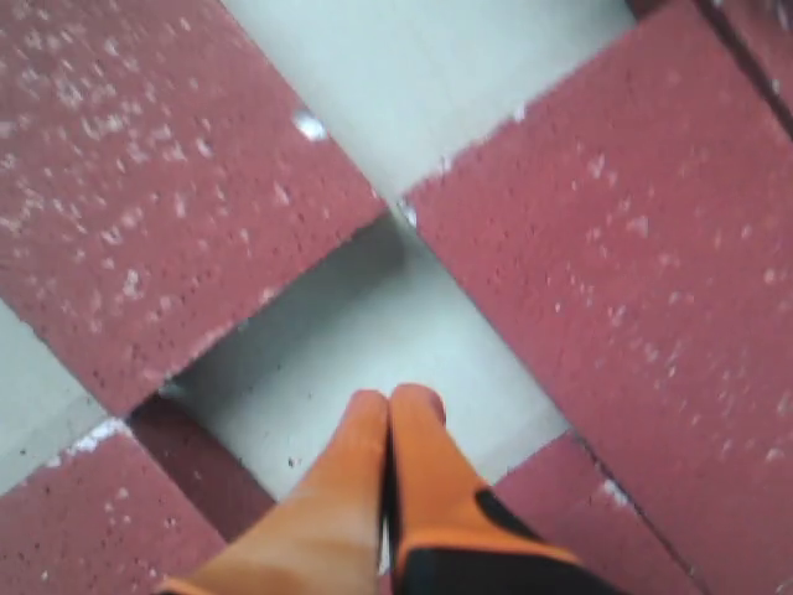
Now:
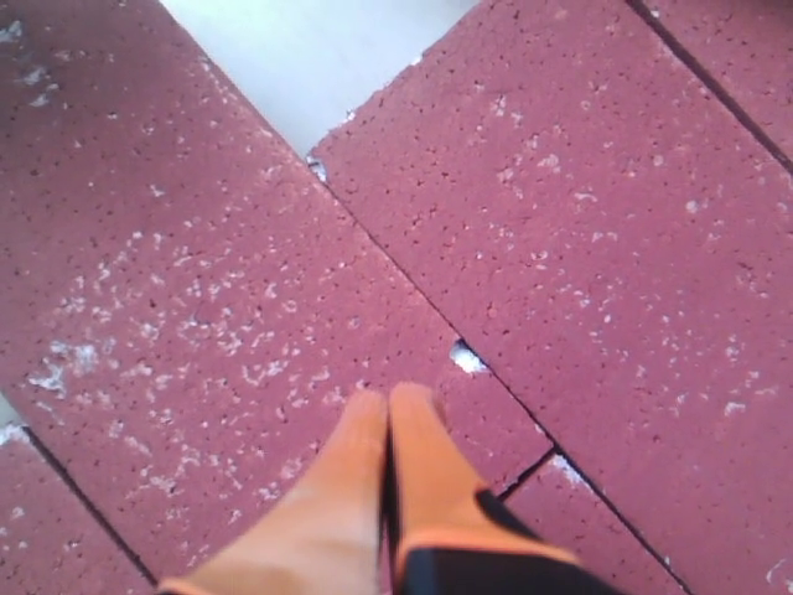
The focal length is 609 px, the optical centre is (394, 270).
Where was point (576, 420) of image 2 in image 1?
[630, 456]
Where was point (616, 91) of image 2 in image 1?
[716, 160]
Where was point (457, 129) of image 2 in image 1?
[552, 186]
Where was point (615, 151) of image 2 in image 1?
[705, 219]
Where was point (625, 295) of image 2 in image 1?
[692, 352]
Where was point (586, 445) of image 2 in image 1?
[636, 476]
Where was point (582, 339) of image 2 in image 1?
[646, 388]
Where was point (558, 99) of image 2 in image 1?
[655, 162]
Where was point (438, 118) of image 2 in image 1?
[533, 174]
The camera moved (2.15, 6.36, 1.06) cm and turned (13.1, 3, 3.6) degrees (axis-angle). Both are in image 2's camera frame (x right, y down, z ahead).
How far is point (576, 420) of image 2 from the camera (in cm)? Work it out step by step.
Match in image 1: (630, 456)
Lens distortion: small
Corrected for the turn = (630, 456) rotated by (-13.1, -3, -3.6) degrees = (632, 601)
Disparity in y = 601 - 420 = 181 px
Pixels from centre = 601 - 270 = 331 px
Depth = (focal length * move down - pixels from centre * move ahead) / disparity = (609 * 6.36 - 331 * 1.06) / 181 = (3873.24 - 350.86) / 181 = 3522.38 / 181 = 19.5 cm
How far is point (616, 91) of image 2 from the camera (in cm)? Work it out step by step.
Match in image 1: (716, 160)
Lens distortion: small
Corrected for the turn = (716, 160) rotated by (-13.1, -3, -3.6) degrees = (668, 283)
Disparity in y = 283 - 91 = 192 px
Pixels from centre = 283 - 270 = 13 px
Depth = (focal length * move down - pixels from centre * move ahead) / disparity = (609 * 6.36 - 13 * 1.06) / 192 = (3873.24 - 13.78) / 192 = 3859.46 / 192 = 20.1 cm
